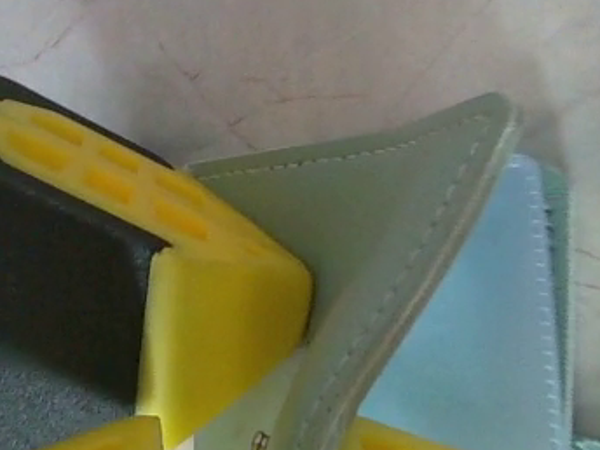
From where this photo was taken, how far away is the surface at (163, 197), in cm? Return JSON. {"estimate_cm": 11.1}
Of the two, the surface at (27, 372) and the surface at (250, 421), which one is farther back? Return JSON. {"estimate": "surface at (250, 421)"}
Which is closest to the camera between the surface at (182, 84) and the surface at (592, 260)? Return JSON. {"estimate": "surface at (592, 260)"}
Estimate depth: the surface at (571, 252). Give it in cm. Return JSON. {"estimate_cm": 10.9}
